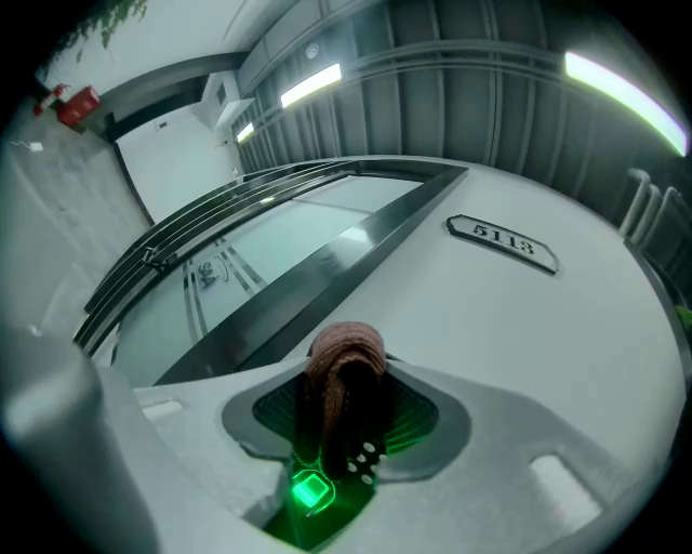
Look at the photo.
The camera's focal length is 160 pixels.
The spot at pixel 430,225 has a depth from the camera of 0.347 m.
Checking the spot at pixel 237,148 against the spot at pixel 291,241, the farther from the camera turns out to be the spot at pixel 237,148.
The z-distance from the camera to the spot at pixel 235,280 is 0.387 m.
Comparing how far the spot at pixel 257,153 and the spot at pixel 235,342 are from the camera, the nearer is the spot at pixel 235,342.
